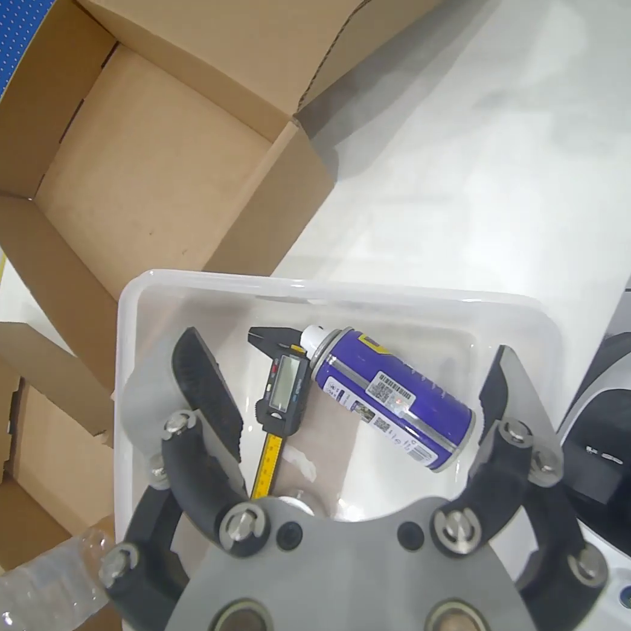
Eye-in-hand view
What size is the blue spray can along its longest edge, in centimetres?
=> 11.5 cm.
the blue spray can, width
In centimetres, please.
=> 4.1 cm.
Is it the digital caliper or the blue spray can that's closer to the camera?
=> The blue spray can.
